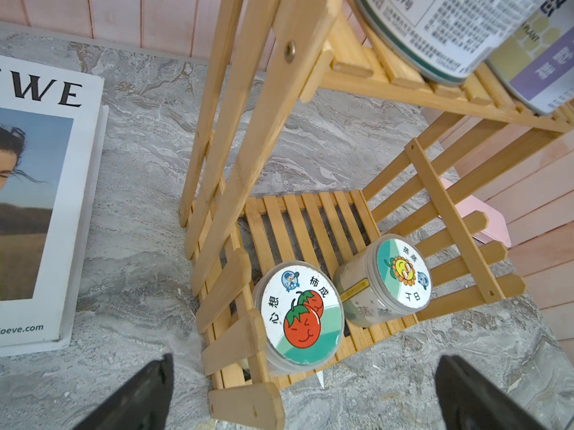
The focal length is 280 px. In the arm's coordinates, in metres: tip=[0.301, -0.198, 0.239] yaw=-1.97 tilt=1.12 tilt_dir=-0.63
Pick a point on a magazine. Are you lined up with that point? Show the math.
Magazine: pixel (9, 117)
Going straight down, the gripper lands at: (201, 397)
Error right in the image ≈ -0.223 m
Error up in the image ≈ 0.204 m
Image right, in the arm's axes = (cos(yaw), sin(yaw)) = (cos(-1.97), sin(-1.97)) = (-0.389, -0.921)
Image up, in the arm's axes = (-sin(yaw), cos(yaw)) = (0.921, -0.389)
Move = error right × image right + error up × image up = -0.223 × (-0.389, -0.921) + 0.204 × (0.921, -0.389) = (0.275, 0.126) m
Target = tip + move = (0.301, -0.198) + (0.275, 0.126) = (0.576, -0.072) m
Length of the move = √(0.275² + 0.126²) = 0.302 m
Lined up (within 0.02 m)? 0.302 ≥ 0.02, so no
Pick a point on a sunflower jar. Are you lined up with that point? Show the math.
Sunflower jar: pixel (382, 283)
Going straight down, the gripper lands at: (201, 397)
Error right in the image ≈ 0.145 m
Error up in the image ≈ 0.091 m
Image right, in the arm's axes = (cos(yaw), sin(yaw)) = (cos(-1.97), sin(-1.97)) = (-0.389, -0.921)
Image up, in the arm's axes = (-sin(yaw), cos(yaw)) = (0.921, -0.389)
Move = error right × image right + error up × image up = 0.145 × (-0.389, -0.921) + 0.091 × (0.921, -0.389) = (0.027, -0.169) m
Target = tip + move = (0.301, -0.198) + (0.027, -0.169) = (0.328, -0.367) m
Length of the move = √(0.027² + (-0.169)²) = 0.171 m
Lined up (within 0.02 m)? 0.171 ≥ 0.02, so no
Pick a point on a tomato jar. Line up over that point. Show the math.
Tomato jar: pixel (296, 299)
Going straight down, the gripper lands at: (201, 397)
Error right in the image ≈ 0.048 m
Error up in the image ≈ 0.063 m
Image right, in the arm's axes = (cos(yaw), sin(yaw)) = (cos(-1.97), sin(-1.97)) = (-0.389, -0.921)
Image up, in the arm's axes = (-sin(yaw), cos(yaw)) = (0.921, -0.389)
Move = error right × image right + error up × image up = 0.048 × (-0.389, -0.921) + 0.063 × (0.921, -0.389) = (0.039, -0.069) m
Target = tip + move = (0.301, -0.198) + (0.039, -0.069) = (0.340, -0.267) m
Length of the move = √(0.039² + (-0.069)²) = 0.079 m
Lined up before moving (within 0.02 m)? 0.079 ≥ 0.02, so no
